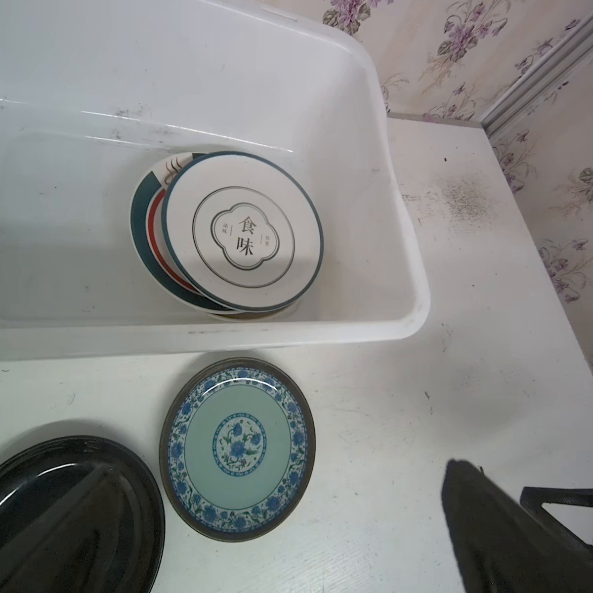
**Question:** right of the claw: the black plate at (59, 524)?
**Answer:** no

